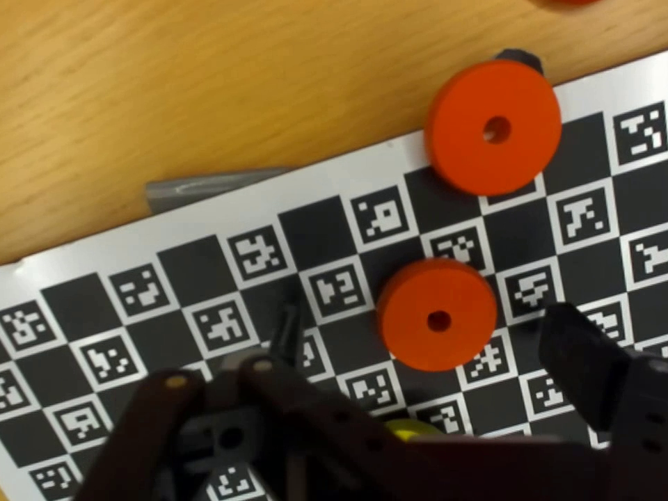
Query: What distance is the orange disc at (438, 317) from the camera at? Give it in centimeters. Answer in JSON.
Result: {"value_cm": 16.3}
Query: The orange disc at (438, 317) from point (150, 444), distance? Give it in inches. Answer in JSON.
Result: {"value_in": 3.9}
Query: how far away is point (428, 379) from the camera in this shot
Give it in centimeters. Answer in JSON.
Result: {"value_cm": 17.6}
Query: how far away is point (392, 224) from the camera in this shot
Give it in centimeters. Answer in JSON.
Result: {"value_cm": 15.8}
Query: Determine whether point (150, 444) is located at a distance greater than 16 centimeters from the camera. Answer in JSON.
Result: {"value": false}
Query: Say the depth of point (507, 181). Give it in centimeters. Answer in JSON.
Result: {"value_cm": 14.4}
